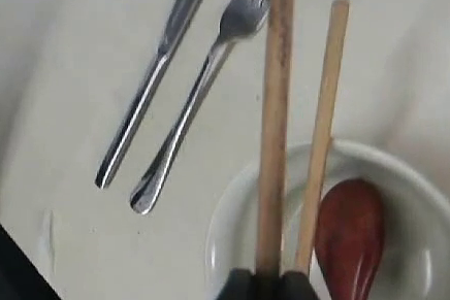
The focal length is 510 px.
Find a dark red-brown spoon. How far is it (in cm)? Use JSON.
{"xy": [351, 215], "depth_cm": 23.3}
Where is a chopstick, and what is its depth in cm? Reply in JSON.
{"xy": [332, 61], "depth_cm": 26.3}
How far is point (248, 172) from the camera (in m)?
0.239
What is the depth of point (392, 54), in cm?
24.8
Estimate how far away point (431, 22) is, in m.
0.237
